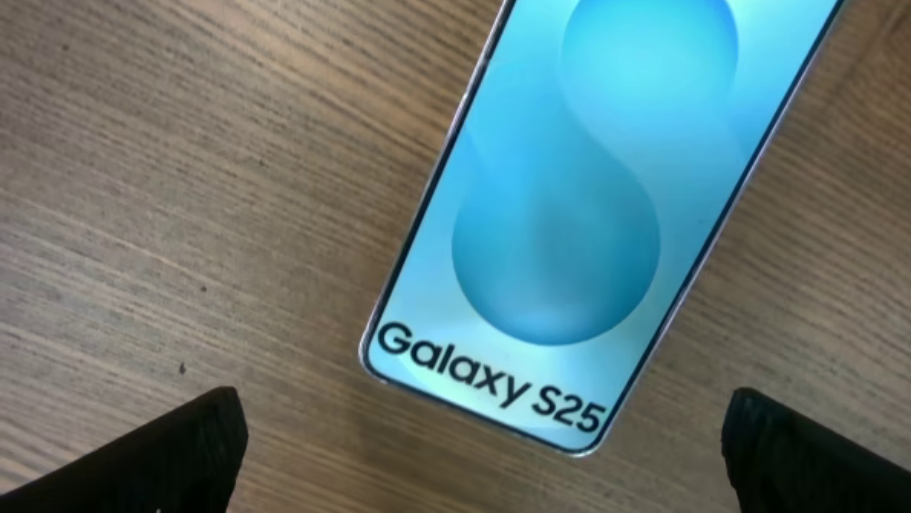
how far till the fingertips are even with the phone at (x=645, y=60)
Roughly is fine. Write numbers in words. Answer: two inches
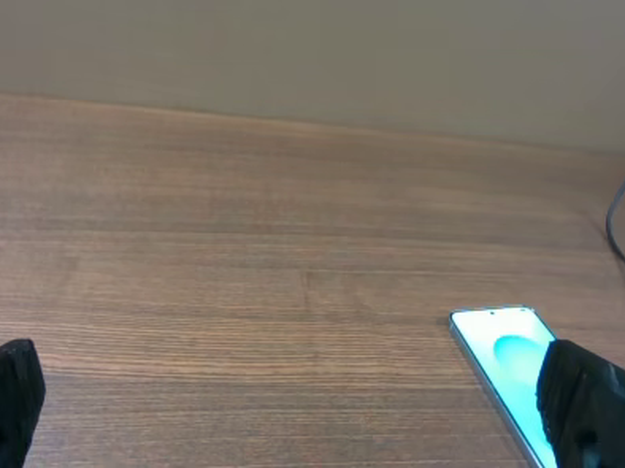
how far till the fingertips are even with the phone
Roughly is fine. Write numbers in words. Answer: eight inches
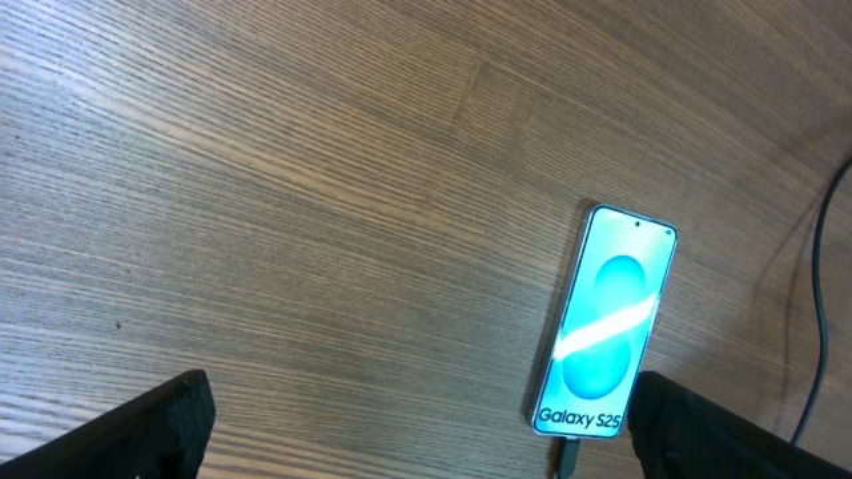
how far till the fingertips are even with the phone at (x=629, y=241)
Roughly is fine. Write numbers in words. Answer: seven inches
